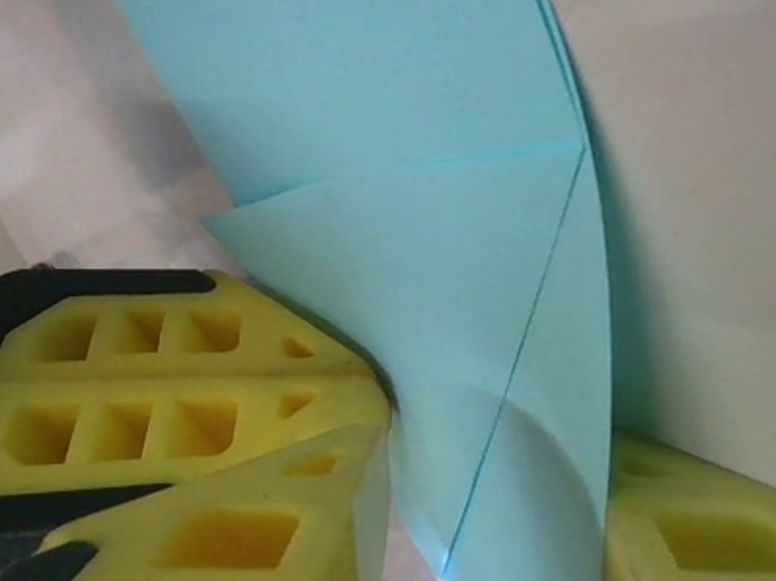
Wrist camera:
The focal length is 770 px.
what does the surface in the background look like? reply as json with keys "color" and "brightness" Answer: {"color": "pinkish beige", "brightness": "pale with some darker shadows"}
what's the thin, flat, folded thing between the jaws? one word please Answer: paper
fingertips to the paper at x=336, y=12, full move in tool frame pls
Answer in a sentence. Answer: It needs 1.6 cm to the left, 5.1 cm up and 1.5 cm forward.
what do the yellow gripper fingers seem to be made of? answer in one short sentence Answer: they look like they're made of molded plastic or rubber.
